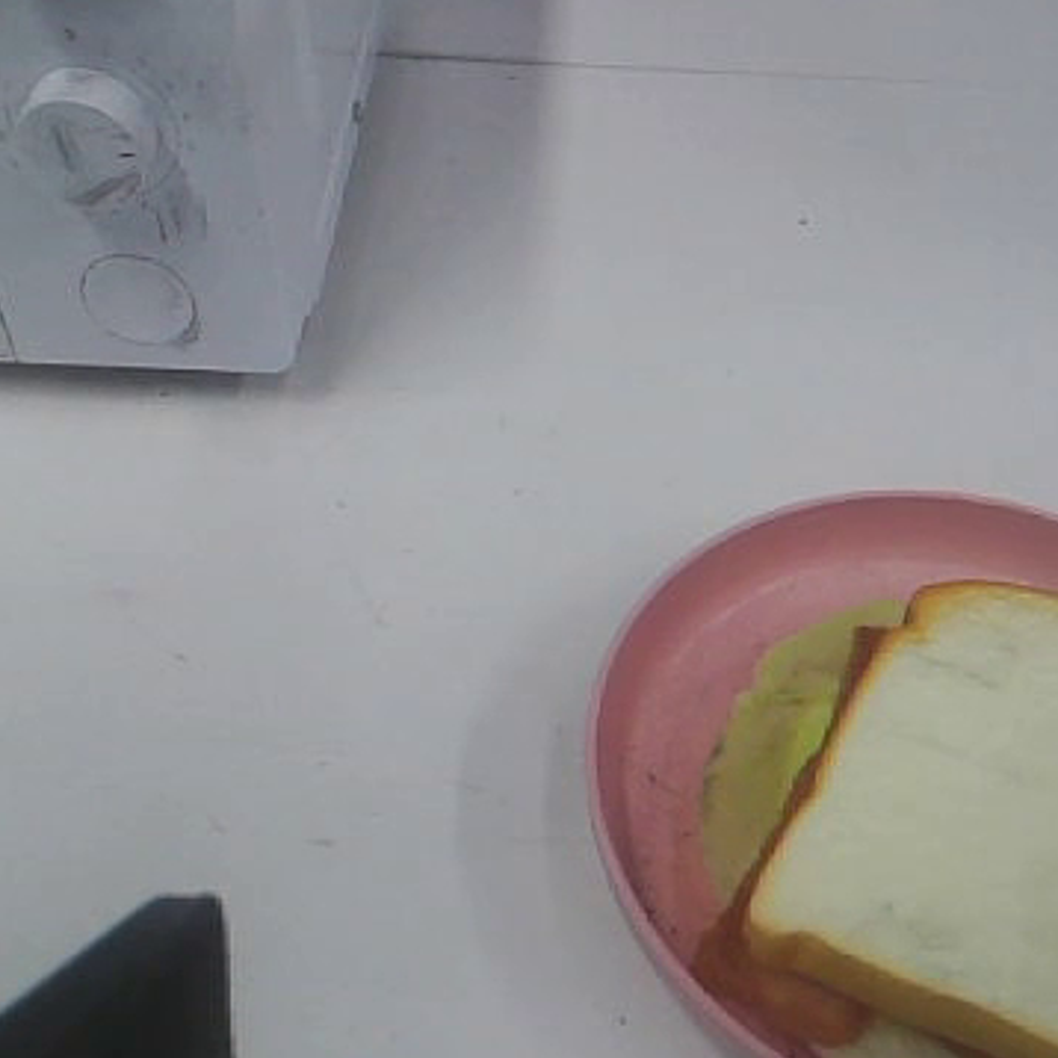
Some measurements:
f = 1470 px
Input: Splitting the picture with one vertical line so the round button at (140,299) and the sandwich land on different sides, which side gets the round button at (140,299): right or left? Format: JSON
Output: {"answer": "left"}
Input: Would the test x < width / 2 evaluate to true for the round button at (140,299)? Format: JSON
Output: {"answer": "yes"}
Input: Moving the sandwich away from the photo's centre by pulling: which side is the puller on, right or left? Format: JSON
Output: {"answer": "right"}
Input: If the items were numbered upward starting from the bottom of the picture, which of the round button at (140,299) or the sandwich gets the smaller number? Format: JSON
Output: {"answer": "the sandwich"}
